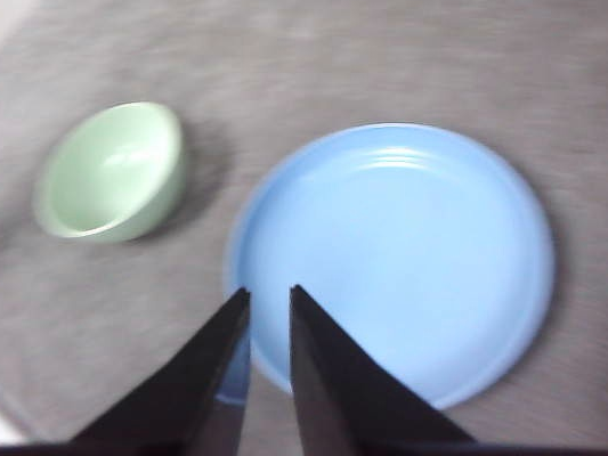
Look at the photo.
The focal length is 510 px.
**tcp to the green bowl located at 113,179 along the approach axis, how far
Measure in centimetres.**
Around 36.7 cm to go.

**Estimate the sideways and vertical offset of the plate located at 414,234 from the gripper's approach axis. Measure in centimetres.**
To center the plate located at 414,234 on the tool axis, the gripper moves 9.8 cm to the right and 8.7 cm down.

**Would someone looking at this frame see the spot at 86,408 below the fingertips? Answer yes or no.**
Yes.

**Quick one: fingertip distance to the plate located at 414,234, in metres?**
0.244 m away.

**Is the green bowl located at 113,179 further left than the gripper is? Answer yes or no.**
yes

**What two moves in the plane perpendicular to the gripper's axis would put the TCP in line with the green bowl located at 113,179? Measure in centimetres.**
Move 15.2 cm to the left and 11.0 cm down.

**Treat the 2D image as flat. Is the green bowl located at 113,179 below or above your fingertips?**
The green bowl located at 113,179 appears above the fingertips in the 2D image.

